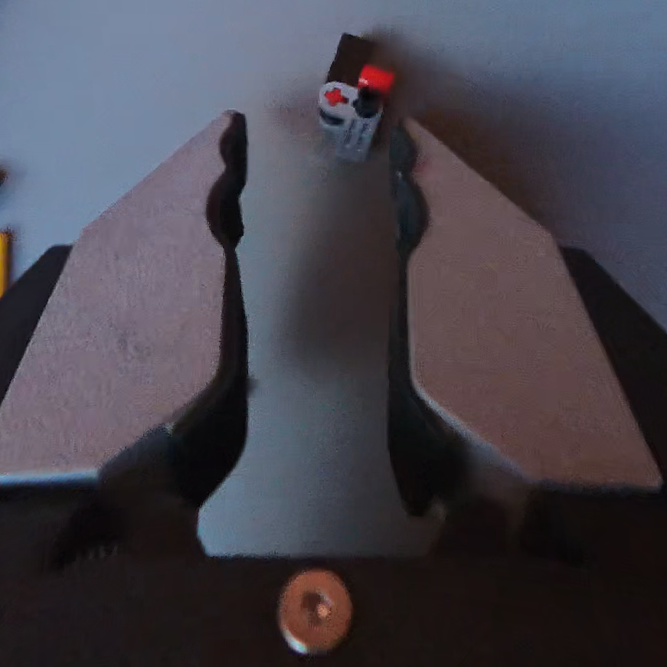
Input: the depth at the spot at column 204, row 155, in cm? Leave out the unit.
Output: 11.0
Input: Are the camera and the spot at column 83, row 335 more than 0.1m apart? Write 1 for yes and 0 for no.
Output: 0
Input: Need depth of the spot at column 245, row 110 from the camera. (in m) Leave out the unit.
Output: 0.153
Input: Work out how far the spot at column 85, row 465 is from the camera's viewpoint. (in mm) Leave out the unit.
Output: 69
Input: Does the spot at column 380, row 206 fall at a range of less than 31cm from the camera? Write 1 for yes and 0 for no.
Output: 1
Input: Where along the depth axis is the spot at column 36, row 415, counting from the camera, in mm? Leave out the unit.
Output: 73
